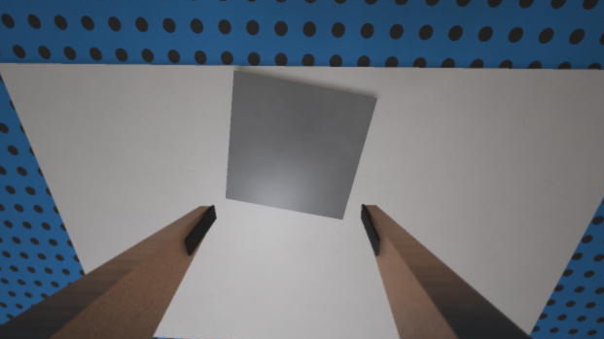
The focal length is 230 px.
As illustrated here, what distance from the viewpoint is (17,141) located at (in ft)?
0.667

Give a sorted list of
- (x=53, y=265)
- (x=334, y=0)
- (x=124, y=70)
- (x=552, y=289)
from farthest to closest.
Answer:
(x=53, y=265)
(x=552, y=289)
(x=124, y=70)
(x=334, y=0)

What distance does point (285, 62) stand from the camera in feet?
0.554

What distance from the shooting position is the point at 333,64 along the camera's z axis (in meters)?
0.168

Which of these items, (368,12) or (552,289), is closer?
(368,12)

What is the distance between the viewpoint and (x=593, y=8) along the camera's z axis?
14.7 cm

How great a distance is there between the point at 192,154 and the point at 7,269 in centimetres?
28.0

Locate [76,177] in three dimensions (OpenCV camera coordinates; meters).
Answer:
(-0.209, 0.007, 0.211)

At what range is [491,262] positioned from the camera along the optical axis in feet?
0.726

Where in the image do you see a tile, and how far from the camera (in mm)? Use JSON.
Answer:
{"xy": [295, 144], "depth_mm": 185}

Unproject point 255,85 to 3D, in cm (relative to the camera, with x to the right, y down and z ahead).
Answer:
(-3.5, -6.3, 17.1)

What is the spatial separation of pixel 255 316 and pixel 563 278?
0.325 meters

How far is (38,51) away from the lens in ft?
0.575

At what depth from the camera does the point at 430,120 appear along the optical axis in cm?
17.6

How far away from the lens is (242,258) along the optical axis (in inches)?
9.28

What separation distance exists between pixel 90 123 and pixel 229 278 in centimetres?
19.3

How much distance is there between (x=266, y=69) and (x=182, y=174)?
0.119 meters

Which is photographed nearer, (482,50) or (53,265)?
(482,50)
